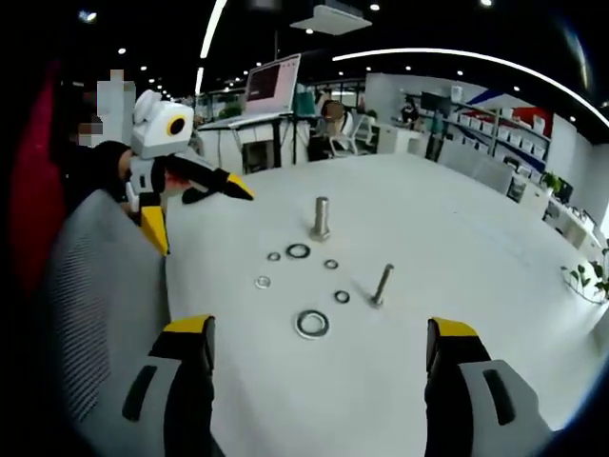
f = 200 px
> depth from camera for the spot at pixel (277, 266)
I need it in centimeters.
26.3 centimeters
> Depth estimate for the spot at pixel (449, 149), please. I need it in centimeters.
83.2 centimeters
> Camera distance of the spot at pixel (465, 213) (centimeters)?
41.5 centimeters
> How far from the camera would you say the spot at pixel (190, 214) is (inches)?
14.6 inches
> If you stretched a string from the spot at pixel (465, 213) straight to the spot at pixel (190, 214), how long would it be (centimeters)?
65.9 centimeters
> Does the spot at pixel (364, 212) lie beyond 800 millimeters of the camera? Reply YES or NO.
NO
